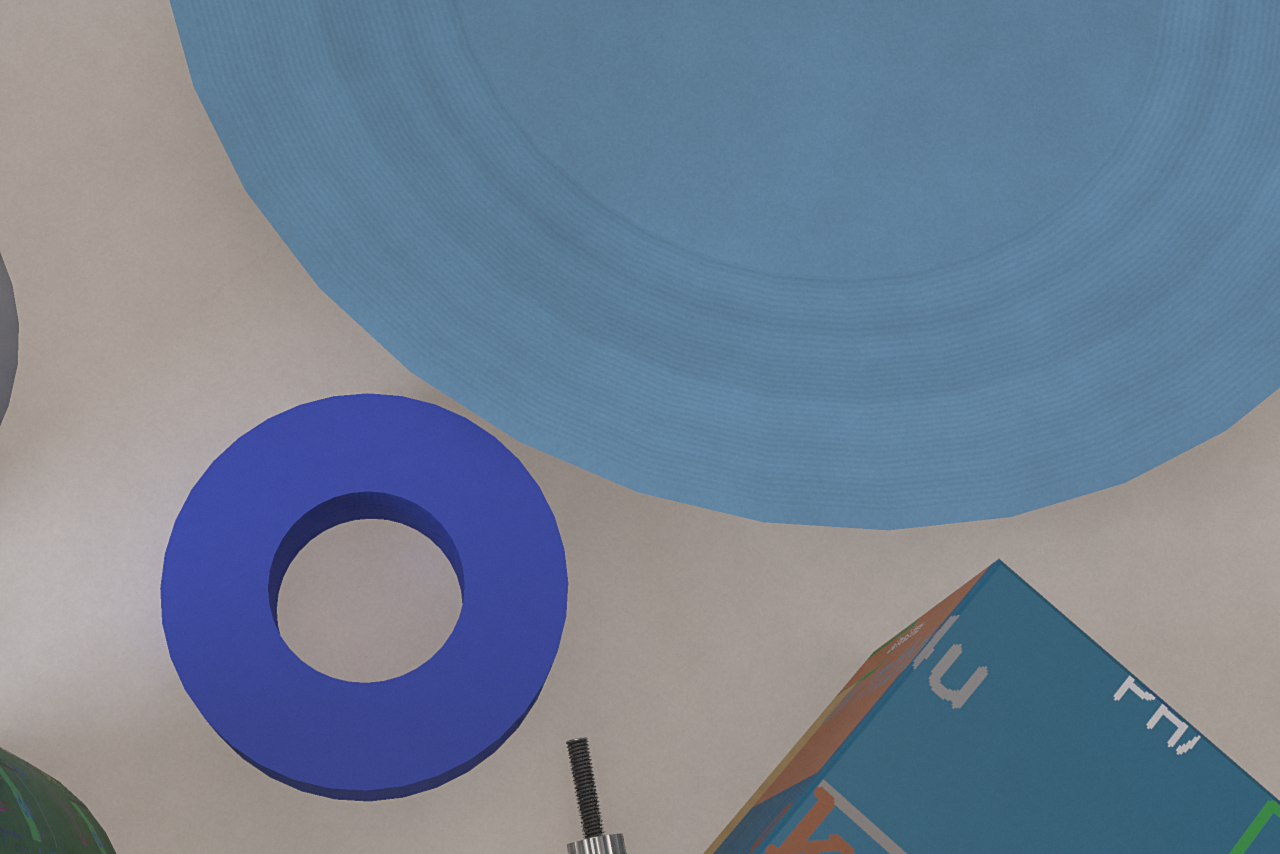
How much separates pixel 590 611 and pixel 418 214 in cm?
7.7

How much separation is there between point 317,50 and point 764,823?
6.47 inches

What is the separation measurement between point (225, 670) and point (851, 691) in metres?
0.10

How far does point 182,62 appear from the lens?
1.136 ft

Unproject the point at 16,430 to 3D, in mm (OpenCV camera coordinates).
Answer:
(-109, 1, 323)

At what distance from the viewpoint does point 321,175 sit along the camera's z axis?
0.32 meters

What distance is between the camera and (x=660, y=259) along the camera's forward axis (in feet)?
1.11

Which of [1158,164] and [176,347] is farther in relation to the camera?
[1158,164]

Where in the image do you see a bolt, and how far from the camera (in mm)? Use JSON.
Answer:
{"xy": [589, 805], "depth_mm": 309}

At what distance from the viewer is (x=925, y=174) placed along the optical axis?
0.35 m

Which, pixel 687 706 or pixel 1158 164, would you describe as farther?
pixel 1158 164

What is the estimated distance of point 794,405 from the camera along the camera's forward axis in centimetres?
32.5

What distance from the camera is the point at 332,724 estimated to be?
11.63 inches

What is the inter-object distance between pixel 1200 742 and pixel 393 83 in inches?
7.25

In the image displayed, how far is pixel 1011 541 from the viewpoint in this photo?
0.34 metres

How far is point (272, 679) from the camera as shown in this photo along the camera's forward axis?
0.973 ft

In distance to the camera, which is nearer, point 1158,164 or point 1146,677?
point 1146,677

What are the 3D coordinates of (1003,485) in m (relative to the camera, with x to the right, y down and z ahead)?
(0.063, 0.010, 0.318)
